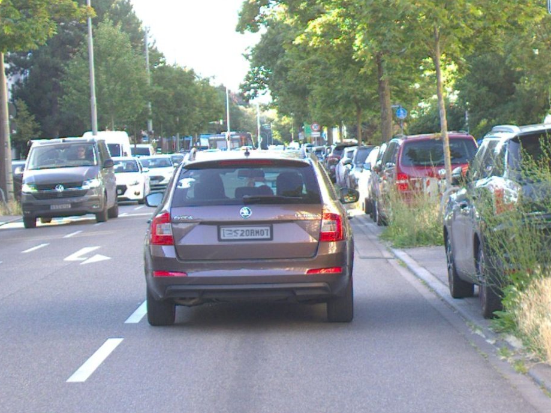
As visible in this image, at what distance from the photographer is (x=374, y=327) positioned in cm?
1668

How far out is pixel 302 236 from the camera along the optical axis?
52.3 ft

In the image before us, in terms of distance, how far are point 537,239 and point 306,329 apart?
7.26ft

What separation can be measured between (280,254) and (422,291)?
5841mm

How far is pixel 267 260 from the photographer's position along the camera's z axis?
52.2 feet

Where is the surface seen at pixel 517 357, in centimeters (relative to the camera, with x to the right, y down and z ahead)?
(165, 102, 1404)

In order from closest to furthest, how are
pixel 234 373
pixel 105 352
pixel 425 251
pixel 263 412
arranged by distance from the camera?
pixel 263 412
pixel 234 373
pixel 105 352
pixel 425 251

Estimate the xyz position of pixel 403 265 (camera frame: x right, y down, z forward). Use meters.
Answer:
(1.64, 0.75, 26.33)

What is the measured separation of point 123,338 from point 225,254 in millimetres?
1206

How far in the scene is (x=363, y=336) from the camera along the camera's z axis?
53.0ft

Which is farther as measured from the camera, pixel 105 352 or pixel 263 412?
pixel 105 352

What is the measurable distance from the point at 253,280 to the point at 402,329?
157cm

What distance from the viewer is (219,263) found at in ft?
52.3

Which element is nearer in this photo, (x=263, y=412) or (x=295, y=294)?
(x=263, y=412)

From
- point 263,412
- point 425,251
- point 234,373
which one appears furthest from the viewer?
point 425,251

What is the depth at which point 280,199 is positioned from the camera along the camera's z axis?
16.0 meters

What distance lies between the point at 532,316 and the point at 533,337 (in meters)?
0.34

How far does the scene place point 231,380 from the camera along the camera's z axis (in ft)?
42.8

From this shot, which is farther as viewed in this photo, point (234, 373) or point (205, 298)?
point (205, 298)

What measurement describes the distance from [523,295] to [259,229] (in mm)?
2087

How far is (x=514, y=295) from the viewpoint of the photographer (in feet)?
53.7

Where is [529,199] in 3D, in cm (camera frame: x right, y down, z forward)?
(195, -5, 1581)

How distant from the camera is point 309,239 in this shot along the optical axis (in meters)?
15.9
